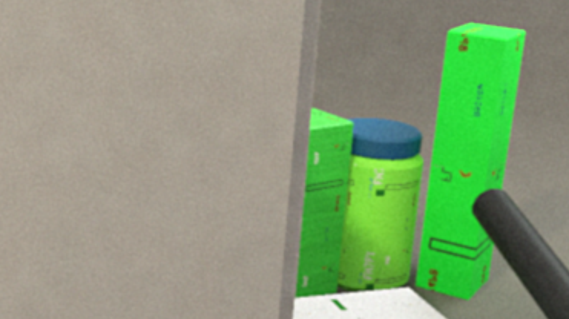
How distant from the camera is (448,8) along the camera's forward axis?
2.208 metres

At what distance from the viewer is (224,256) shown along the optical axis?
34.3 cm

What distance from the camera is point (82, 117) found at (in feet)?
0.990

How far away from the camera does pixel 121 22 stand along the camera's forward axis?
0.299 meters

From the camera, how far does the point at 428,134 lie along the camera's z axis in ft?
3.783

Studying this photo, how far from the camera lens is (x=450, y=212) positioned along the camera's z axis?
70.6cm

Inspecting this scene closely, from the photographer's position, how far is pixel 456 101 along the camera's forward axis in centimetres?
68.6
